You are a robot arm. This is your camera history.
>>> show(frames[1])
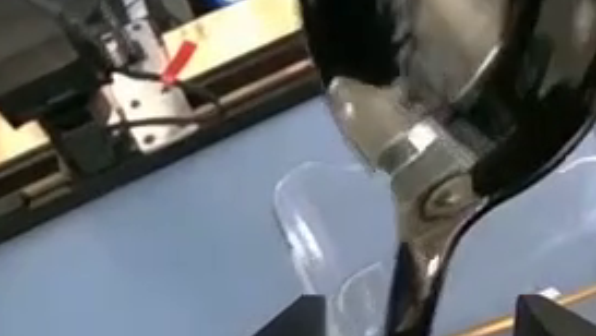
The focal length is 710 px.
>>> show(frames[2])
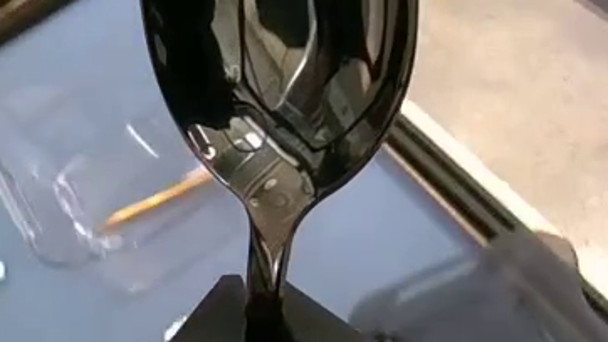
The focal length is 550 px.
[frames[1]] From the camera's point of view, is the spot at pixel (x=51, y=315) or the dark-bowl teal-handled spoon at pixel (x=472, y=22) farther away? spot at pixel (x=51, y=315)
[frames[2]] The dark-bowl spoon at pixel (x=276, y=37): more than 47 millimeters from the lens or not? Yep
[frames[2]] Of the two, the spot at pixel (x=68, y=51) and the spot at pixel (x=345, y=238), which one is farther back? spot at pixel (x=68, y=51)
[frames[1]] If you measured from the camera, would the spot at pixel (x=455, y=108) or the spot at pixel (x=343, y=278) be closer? spot at pixel (x=455, y=108)
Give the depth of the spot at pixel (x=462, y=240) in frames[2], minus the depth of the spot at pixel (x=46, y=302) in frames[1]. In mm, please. -117
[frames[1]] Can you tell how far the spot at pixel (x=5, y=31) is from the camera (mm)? 498
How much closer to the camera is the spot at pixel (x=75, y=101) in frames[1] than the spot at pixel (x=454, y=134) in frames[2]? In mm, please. 883
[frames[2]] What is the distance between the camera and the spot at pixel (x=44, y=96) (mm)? 507
